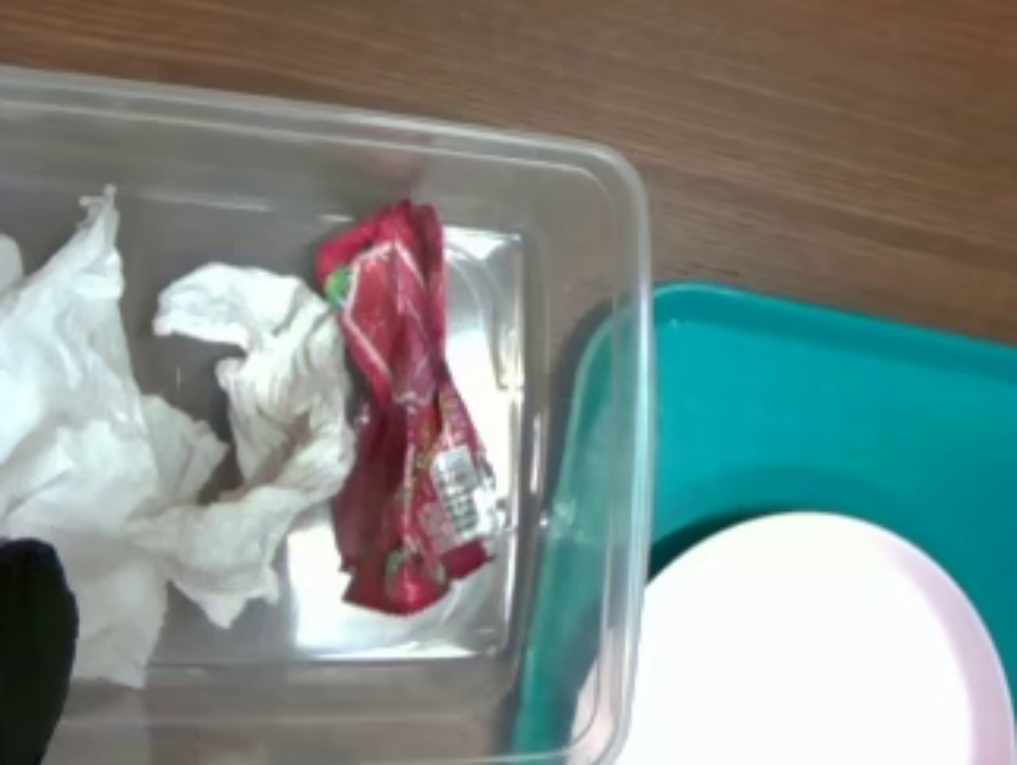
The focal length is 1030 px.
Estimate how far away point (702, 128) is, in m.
0.44
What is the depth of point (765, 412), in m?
0.43
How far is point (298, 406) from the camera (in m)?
0.34
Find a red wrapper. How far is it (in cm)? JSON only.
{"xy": [412, 507], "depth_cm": 34.3}
